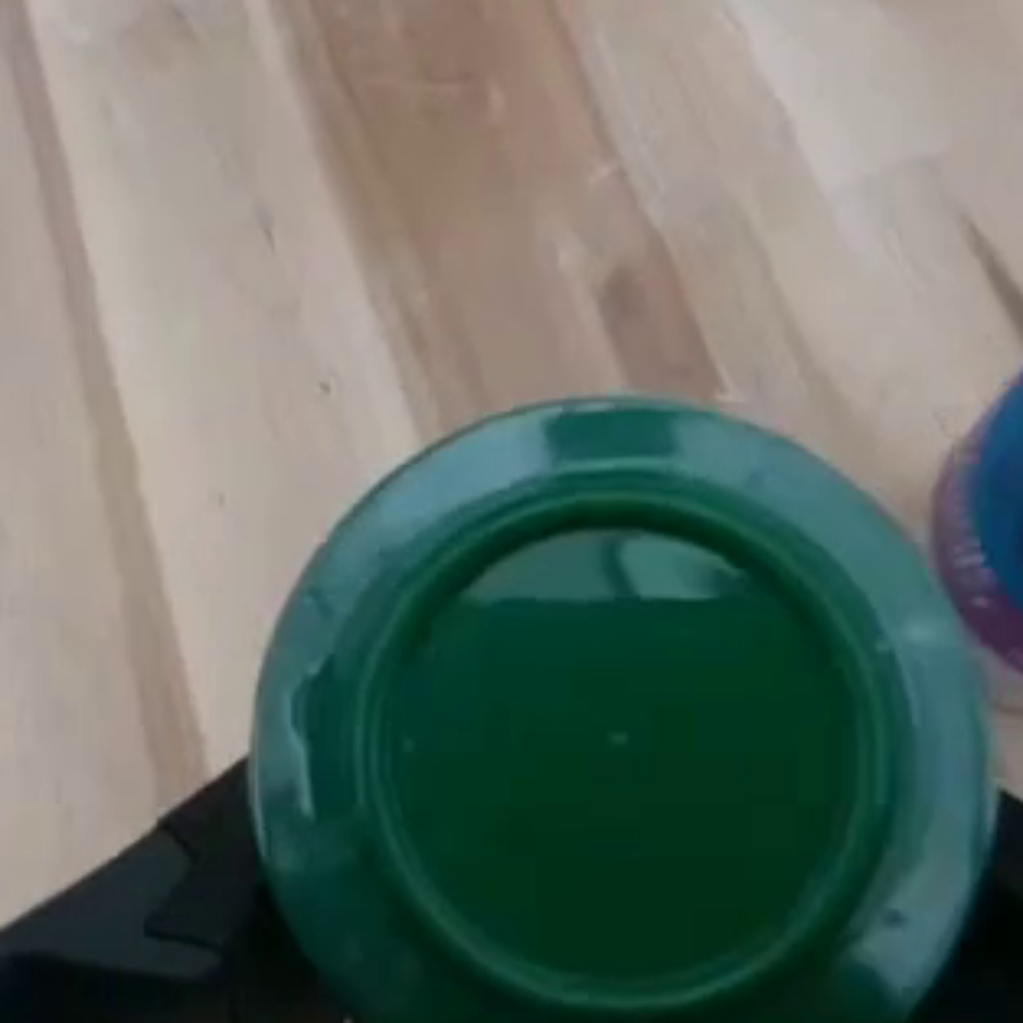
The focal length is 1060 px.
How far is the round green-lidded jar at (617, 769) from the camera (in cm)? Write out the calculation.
Actual size ≈ 4.5 cm
Edges: (250, 769), (991, 769)
Size in pixels = 991 − 250 = 741 px
Depth = focal length × actual size / size in pixels = 1060 × 4.5 / 741 = 6.4 cm
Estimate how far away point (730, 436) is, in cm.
6.8
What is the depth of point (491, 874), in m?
0.061
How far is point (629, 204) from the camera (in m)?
0.192
